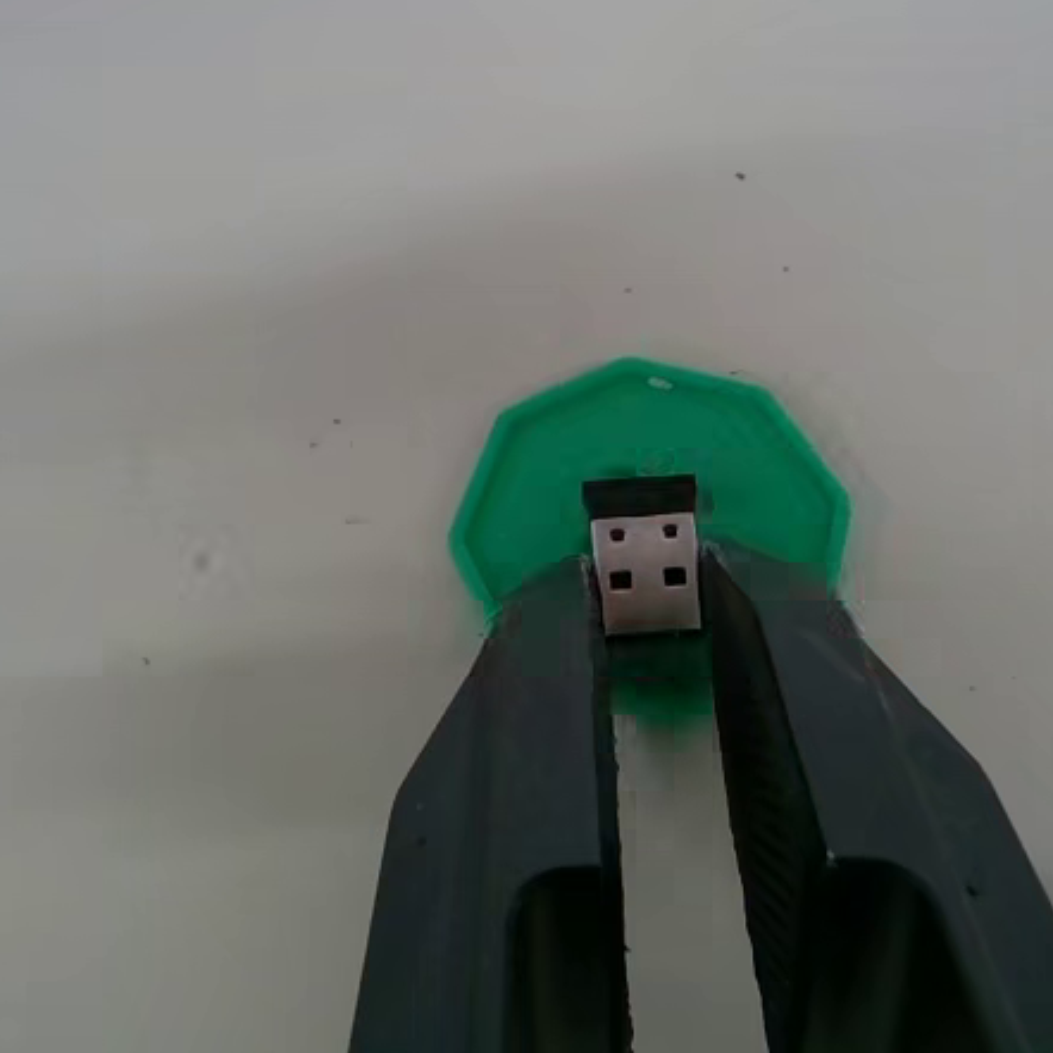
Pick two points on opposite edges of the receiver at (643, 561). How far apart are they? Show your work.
True span ≈ 1.7 cm
Endpoints: (637, 477), (649, 631)
Apparent span = sqrt((649 - 637)^2 + (631 - 477)^2) = 154 px
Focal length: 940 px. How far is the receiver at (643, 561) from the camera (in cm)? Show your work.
Depth = focal length * true span / apparent span = 940 * 1.7 / 154 = 10.4 cm
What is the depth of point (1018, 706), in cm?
10.3
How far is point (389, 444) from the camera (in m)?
0.13
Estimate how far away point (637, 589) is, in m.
0.10
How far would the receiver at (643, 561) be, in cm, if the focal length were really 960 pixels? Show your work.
Depth = focal length * true span / apparent span = 960 * 1.7 / 154 = 10.6 cm
